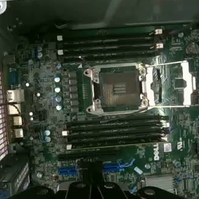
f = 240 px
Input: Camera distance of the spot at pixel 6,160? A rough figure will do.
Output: 291 millimeters
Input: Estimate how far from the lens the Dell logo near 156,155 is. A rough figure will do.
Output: 365 millimeters
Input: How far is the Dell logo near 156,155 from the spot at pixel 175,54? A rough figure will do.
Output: 157 millimeters
